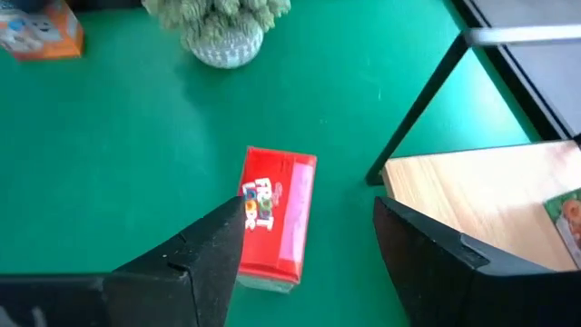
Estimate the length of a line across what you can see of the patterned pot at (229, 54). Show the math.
Real size: about 7.3 cm
Edges: (204, 61), (262, 35)
Size in pixels = sqrt((262 - 204)^2 + (61 - 35)^2) = 64 px
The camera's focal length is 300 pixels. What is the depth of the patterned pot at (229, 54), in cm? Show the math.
Distance = focal length * real size / size in pixels = 300 * 7.3 / 64 = 34.2 cm
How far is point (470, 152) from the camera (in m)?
0.27
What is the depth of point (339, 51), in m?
0.38
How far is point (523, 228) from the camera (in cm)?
24.2
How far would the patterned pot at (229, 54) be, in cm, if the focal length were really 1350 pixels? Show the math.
Distance = focal length * real size / size in pixels = 1350 * 7.3 / 64 = 154.0 cm
